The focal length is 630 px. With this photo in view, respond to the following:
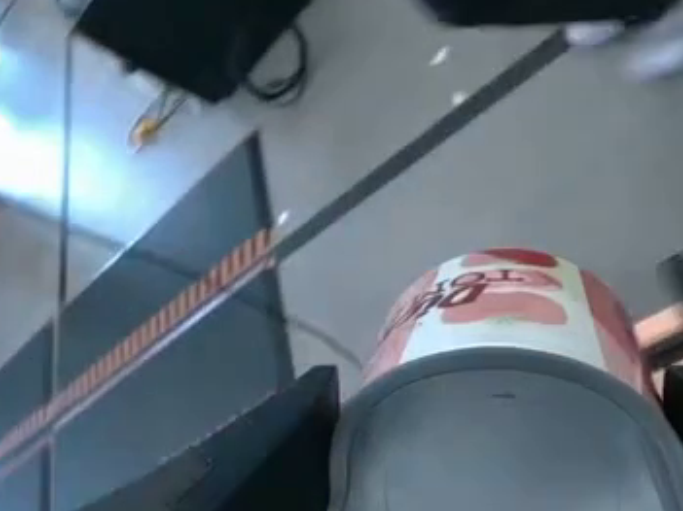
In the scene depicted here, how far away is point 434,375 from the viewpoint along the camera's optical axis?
0.09m

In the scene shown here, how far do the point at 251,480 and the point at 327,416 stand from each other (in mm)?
26

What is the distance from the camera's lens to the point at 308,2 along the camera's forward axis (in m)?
2.44

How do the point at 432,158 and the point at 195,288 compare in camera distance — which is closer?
the point at 432,158

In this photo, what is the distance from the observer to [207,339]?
227.6 centimetres

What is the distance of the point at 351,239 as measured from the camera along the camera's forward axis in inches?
74.63

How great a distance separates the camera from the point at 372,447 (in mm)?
96

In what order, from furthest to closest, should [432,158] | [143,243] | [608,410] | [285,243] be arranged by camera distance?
[143,243] > [285,243] > [432,158] > [608,410]

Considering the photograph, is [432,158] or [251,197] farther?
[251,197]

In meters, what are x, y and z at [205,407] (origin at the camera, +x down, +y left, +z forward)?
(0.502, 0.438, 2.170)

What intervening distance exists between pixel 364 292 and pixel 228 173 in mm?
933

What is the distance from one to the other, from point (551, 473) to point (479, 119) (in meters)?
1.66

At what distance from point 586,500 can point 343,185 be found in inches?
75.81

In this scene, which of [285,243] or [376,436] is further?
[285,243]

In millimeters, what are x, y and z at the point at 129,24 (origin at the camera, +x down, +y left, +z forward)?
(-753, 677, 2239)

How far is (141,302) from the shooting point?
2667 mm

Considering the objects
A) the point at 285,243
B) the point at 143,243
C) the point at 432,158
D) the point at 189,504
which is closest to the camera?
the point at 189,504

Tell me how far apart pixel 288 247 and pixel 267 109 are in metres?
0.61

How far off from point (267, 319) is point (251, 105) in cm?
88.3

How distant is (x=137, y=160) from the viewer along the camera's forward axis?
3.04 metres

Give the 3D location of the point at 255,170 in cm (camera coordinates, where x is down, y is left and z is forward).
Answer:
(-30.3, 29.4, 236.6)

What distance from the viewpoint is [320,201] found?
2057mm

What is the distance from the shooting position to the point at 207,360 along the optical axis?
7.344ft
